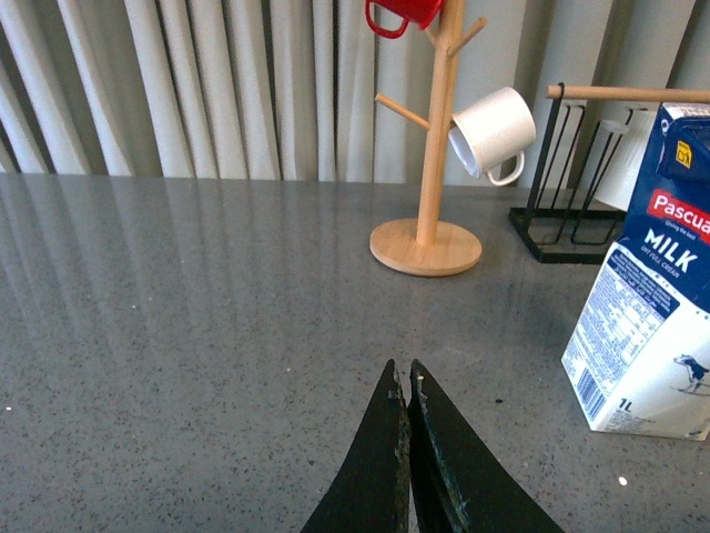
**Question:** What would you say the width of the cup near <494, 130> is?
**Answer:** ~81 mm.

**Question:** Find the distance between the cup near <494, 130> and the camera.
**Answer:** ~426 mm.

